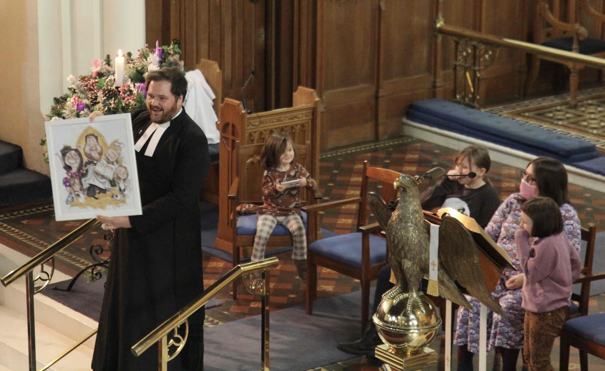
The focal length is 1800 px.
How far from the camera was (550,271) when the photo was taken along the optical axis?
334 inches

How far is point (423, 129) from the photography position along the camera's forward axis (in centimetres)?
1959

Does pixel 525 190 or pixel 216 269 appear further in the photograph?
pixel 216 269

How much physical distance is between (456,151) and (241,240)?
24.4 feet

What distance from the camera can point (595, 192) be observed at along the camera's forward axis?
53.3 ft

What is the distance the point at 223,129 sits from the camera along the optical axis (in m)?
13.0

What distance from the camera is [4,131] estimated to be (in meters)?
16.6

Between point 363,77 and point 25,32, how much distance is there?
15.7 feet

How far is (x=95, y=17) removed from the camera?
14750 millimetres

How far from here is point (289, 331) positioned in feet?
34.5

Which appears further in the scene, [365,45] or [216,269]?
[365,45]

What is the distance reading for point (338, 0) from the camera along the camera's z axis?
1812cm

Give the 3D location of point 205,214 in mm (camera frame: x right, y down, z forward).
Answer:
(-806, 243, 14891)

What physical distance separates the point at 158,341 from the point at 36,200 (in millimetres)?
7740

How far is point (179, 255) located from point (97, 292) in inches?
132

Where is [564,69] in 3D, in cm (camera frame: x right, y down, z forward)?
(329, -146, 2256)

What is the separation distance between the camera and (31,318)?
8758 mm

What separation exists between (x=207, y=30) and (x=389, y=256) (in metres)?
12.9

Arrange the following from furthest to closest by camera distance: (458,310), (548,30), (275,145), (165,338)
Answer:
(548,30), (275,145), (458,310), (165,338)

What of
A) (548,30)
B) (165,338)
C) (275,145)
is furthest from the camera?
(548,30)

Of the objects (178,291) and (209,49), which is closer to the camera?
(178,291)

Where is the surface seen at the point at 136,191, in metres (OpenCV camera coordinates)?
(-0.68, 0.02, 7.31)

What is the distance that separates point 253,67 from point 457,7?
121 inches
